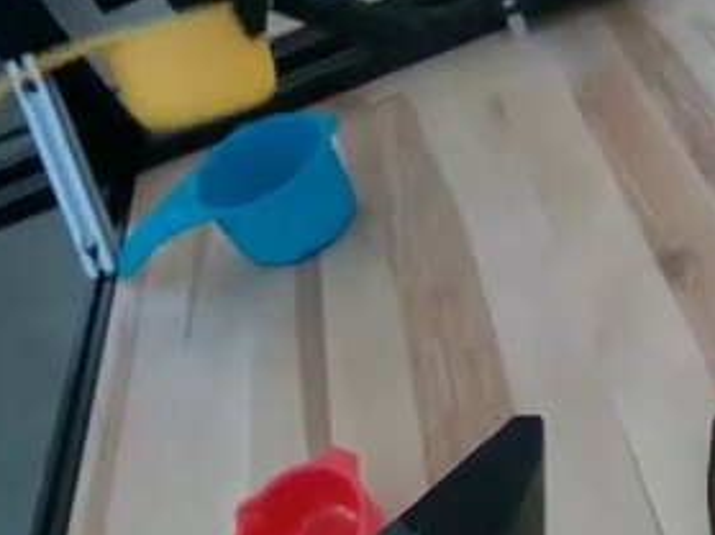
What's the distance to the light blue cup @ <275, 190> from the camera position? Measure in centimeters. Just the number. 48.9
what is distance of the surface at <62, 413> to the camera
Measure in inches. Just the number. 20.2
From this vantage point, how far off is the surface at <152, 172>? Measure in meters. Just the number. 0.672
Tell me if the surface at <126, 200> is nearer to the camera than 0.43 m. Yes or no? no
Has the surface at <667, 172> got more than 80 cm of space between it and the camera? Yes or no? no
